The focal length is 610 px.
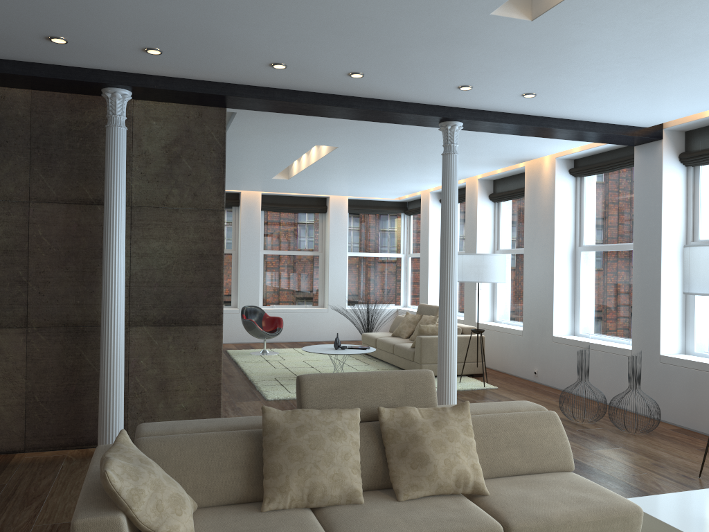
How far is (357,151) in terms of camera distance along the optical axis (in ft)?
25.5

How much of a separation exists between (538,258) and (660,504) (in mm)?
5104

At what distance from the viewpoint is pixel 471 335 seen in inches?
320

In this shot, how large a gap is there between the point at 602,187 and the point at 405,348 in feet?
11.4

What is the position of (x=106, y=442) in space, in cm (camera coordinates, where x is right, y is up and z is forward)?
(-194, -138, 480)

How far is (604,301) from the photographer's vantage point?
7596 mm

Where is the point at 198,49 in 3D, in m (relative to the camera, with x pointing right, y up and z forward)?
(-1.07, 1.48, 4.21)

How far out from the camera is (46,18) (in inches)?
146

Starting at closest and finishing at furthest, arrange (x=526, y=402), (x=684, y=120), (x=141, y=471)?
(x=141, y=471) → (x=526, y=402) → (x=684, y=120)

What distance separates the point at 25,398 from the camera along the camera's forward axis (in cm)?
490

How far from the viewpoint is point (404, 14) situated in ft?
11.7

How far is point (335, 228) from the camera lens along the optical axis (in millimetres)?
12751

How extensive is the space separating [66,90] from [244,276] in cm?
746

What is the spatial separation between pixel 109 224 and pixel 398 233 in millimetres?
9229

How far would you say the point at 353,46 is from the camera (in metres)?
4.11

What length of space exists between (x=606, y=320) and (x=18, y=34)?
22.1 ft

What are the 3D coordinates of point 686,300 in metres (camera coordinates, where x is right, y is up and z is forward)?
(3.47, -0.36, 6.41)

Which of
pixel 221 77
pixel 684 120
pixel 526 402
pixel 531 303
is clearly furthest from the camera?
pixel 531 303

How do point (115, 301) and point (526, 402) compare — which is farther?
point (115, 301)

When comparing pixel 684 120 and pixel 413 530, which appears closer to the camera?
pixel 413 530

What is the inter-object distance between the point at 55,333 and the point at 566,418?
16.1ft

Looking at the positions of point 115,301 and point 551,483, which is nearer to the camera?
point 551,483

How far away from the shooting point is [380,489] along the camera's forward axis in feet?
10.3
